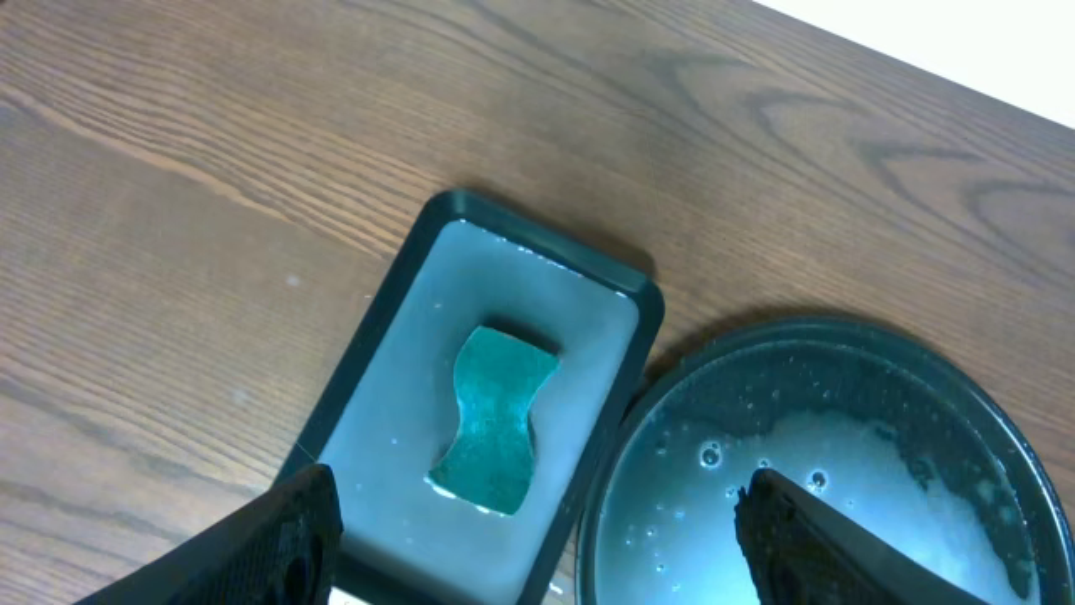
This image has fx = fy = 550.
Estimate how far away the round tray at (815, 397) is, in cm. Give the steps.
True size ≈ 32.4 cm
Opposite edges: (608, 461), (1036, 460)
Apparent size = √((1036 − 608)² + (461 − 460)²) = 428 px
Distance = focal length × true size ÷ apparent size = 550 × 32.4 ÷ 428 = 41.6 cm
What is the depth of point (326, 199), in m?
0.428
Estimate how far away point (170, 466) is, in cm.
38.1
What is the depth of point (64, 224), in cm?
41.0
